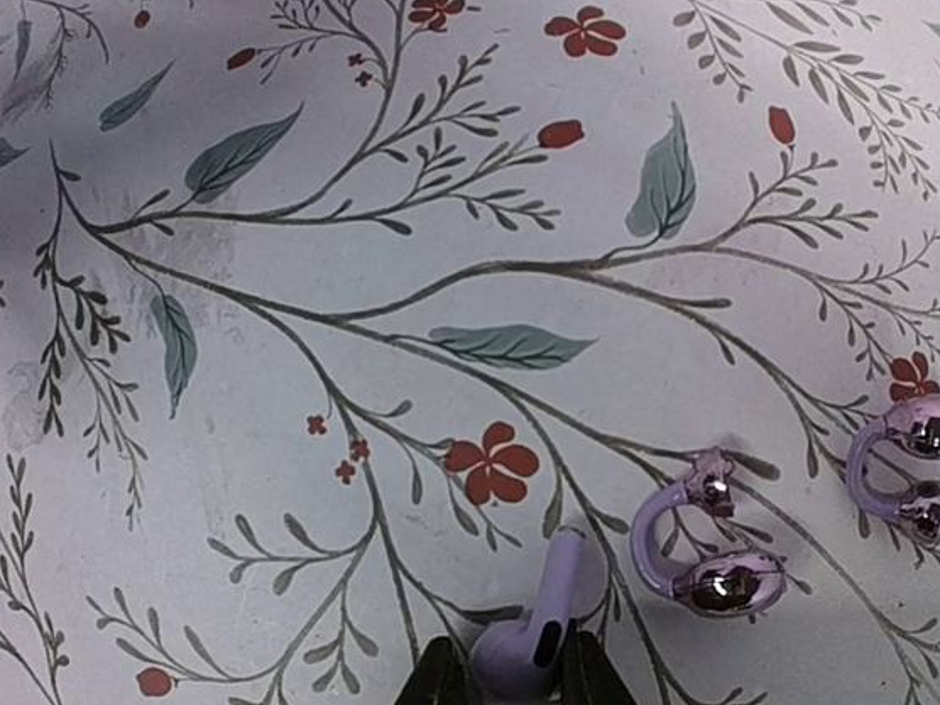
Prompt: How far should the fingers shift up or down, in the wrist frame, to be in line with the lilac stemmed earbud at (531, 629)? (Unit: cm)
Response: Up 0.7cm

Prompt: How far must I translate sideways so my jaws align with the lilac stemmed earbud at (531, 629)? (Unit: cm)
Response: Right 0.3cm

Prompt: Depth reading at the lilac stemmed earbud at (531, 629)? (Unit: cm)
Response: 9.1cm

